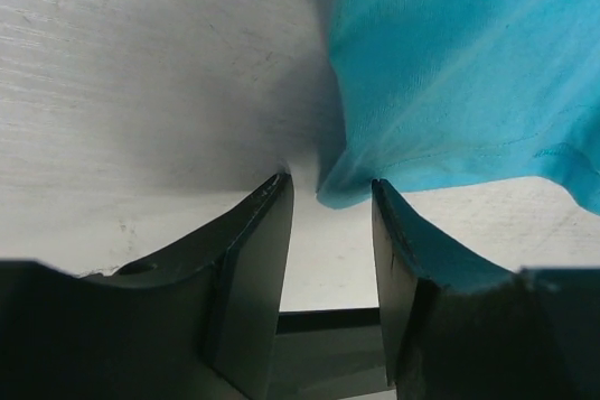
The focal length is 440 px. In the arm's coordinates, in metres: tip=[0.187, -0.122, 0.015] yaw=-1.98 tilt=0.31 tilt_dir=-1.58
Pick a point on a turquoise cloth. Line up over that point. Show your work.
Turquoise cloth: pixel (517, 36)
Going straight down, the gripper lands at: (328, 181)
Offset right in the picture ≈ 0.058 m
Offset up in the picture ≈ 0.048 m
Picture right, in the arm's axes = (cos(yaw), sin(yaw)) = (cos(-1.98), sin(-1.98)) = (-0.398, -0.917)
Picture up, in the arm's axes = (-sin(yaw), cos(yaw)) = (0.917, -0.398)
Move = offset right × picture right + offset up × picture up = 0.058 × (-0.398, -0.917) + 0.048 × (0.917, -0.398) = (0.021, -0.072) m
New position = tip + move = (0.187, -0.122) + (0.021, -0.072) = (0.208, -0.194) m
Distance to move = √(0.021² + (-0.072)²) = 0.075 m
Lined up already (within 0.02 m)? 0.075 ≥ 0.02, so no
